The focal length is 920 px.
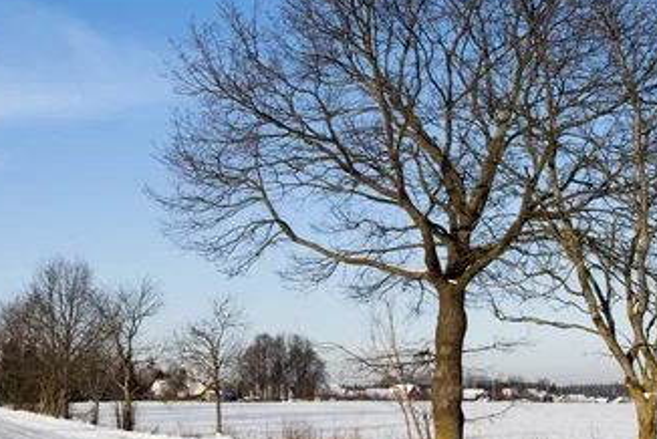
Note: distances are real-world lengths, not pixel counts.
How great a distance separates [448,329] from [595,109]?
4374 millimetres

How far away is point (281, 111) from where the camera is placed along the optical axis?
15.4 m

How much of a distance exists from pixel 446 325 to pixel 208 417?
49856mm

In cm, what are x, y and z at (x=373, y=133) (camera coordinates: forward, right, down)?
(1522, 75, -141)

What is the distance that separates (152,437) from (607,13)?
66.7ft

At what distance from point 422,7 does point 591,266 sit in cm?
489

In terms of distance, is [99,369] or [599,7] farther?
[99,369]

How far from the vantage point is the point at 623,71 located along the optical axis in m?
12.3

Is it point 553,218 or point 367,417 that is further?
point 367,417

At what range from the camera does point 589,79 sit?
13066mm

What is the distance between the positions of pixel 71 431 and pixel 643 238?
86.4 ft

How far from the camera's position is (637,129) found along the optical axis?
12.5 meters

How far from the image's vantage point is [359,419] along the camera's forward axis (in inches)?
2356

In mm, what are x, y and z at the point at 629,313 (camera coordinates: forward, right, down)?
(12315, 4060, 1261)

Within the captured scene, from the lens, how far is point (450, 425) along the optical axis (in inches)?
595

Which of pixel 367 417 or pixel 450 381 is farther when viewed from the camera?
pixel 367 417

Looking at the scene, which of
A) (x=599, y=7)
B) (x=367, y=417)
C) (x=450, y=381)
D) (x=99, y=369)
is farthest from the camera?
(x=367, y=417)

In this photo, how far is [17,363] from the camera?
7156 centimetres

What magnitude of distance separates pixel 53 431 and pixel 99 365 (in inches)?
674

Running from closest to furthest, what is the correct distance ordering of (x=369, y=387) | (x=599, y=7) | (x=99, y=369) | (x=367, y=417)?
(x=599, y=7) < (x=369, y=387) < (x=99, y=369) < (x=367, y=417)

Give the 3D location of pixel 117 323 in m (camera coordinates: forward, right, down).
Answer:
(44.30, -10.06, 4.96)

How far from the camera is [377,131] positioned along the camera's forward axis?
49.9 ft

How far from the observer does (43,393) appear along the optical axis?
63849 millimetres
